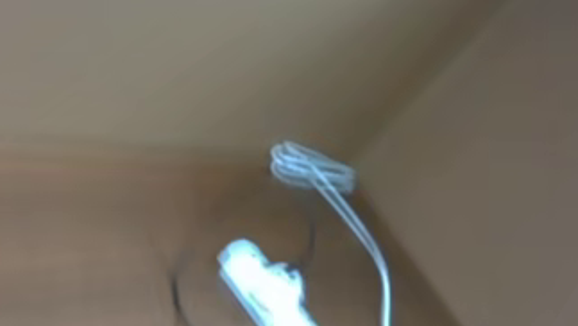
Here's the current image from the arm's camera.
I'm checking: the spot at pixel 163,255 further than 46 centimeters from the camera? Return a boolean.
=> true
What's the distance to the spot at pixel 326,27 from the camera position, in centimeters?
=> 84
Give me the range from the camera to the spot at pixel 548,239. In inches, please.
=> 36
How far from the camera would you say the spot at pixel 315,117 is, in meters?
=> 1.00
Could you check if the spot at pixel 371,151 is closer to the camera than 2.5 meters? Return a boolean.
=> true
